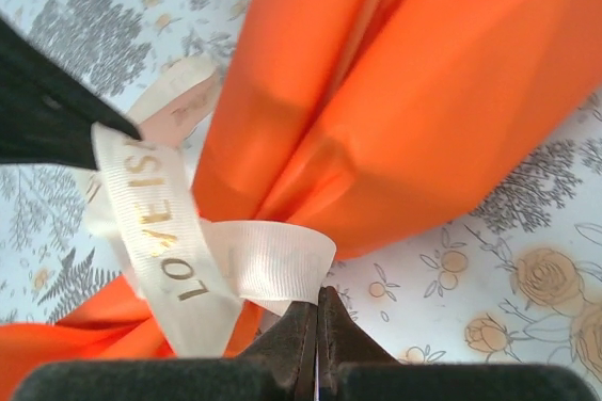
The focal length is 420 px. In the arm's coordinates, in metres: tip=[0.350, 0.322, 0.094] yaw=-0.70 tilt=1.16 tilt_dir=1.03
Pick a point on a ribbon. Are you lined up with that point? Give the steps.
Ribbon: at (269, 258)
Going straight down, the gripper lands at: (319, 294)
Gap right in the picture ≈ -0.006 m
Gap up in the picture ≈ 0.007 m
Picture right, in the arm's axes = (cos(yaw), sin(yaw)) = (cos(-0.70), sin(-0.70)) = (0.765, -0.644)
Picture up, in the arm's axes = (-sin(yaw), cos(yaw)) = (0.644, 0.765)
Move = gap right × picture right + gap up × picture up = -0.006 × (0.765, -0.644) + 0.007 × (0.644, 0.765) = (0.000, 0.009) m
Goal = tip + move = (0.350, 0.322) + (0.000, 0.009) = (0.350, 0.331) m
Length of the move = √(0.000² + 0.009²) = 0.009 m
Lined up (within 0.02 m)? 0.009 < 0.02, so yes
